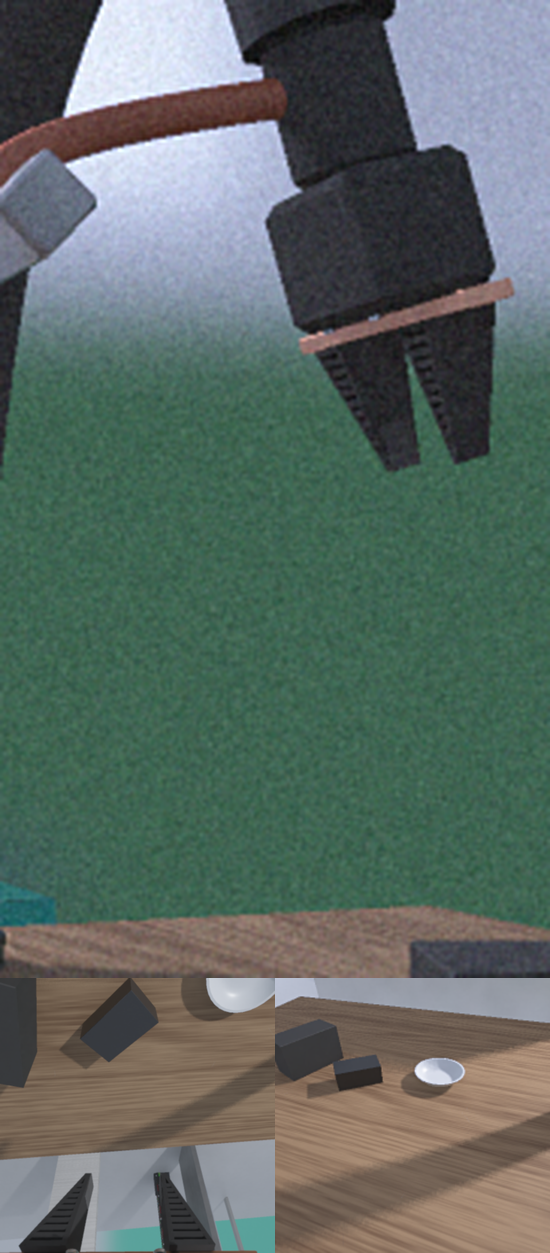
Question: Hey, is the hand aimed at the block seen at x=119, y=1021 to within about 0.04 meters? Answer yes or no.
Answer: No

Question: What's the distance from my viewpoint to the block seen at x=119, y=1021? Tell me briefly.
Answer: 0.252 meters.

